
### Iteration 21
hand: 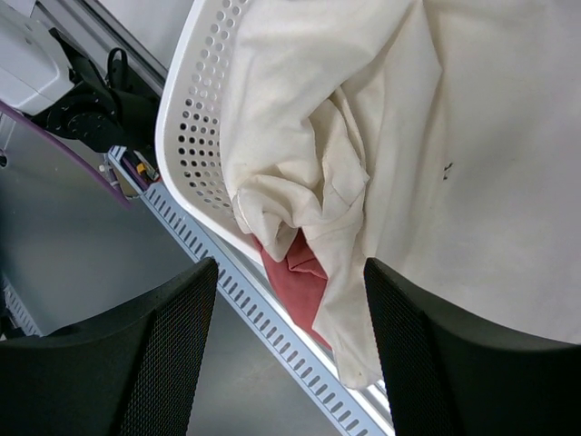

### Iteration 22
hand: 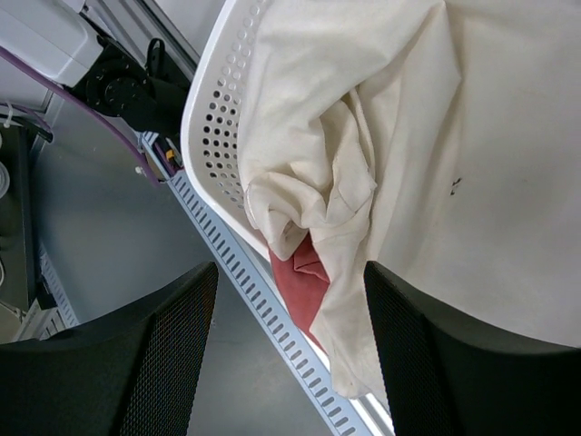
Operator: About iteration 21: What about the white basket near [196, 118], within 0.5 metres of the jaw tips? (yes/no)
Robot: yes
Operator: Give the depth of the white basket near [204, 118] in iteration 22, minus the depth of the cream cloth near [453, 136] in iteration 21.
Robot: 0.178 metres
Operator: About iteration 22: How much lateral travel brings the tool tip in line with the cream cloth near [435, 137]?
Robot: 0.066 metres right
